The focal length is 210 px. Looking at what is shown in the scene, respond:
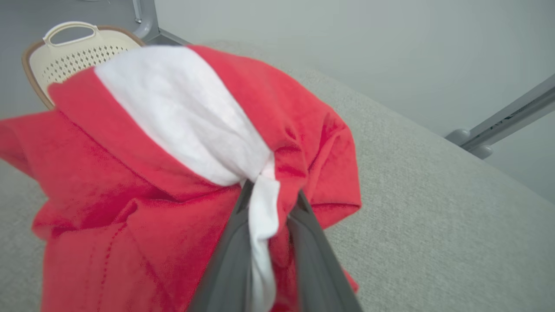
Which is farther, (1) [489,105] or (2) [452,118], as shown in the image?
(2) [452,118]

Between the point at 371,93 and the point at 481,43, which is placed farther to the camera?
the point at 371,93

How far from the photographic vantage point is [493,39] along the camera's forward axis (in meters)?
0.40

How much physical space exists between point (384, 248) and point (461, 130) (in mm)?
607

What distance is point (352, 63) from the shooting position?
543mm

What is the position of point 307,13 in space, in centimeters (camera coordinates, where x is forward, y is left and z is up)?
(49.4, -7.2, 36.3)

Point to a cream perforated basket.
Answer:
(73,52)

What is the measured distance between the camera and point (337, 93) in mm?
293

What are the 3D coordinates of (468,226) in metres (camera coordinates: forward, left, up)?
(0.207, -0.193, -0.062)

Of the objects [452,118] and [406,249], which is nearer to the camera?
[406,249]

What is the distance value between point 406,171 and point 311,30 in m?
0.45

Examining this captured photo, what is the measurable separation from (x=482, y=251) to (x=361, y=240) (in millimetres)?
134

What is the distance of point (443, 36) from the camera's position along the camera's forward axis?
0.43 m

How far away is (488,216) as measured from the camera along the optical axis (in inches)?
8.93

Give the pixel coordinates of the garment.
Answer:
(130, 195)

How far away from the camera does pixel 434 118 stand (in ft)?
1.88

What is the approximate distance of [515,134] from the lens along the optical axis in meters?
0.51

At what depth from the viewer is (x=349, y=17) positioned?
47.1 centimetres

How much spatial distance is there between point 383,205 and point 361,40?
1.522 feet
